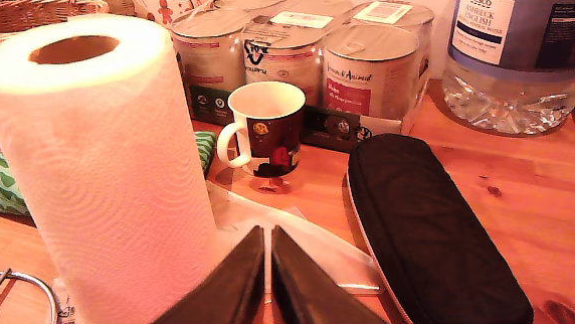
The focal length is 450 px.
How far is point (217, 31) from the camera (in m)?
0.553
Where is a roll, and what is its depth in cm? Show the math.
Position in the image: (104, 173)
Edges: (27, 204), (192, 129)
Span in the image = sqrt((192 - 27)**2 + (204 - 129)**2) = 181 px
Actual span ~ 10.4 cm
Distance from the camera = focal length * actual span / span in the image = 450 * 10.4 / 181 = 25.9 cm
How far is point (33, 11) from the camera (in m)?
0.718
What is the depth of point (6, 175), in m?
0.440
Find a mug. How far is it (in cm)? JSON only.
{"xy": [263, 127], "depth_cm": 46.1}
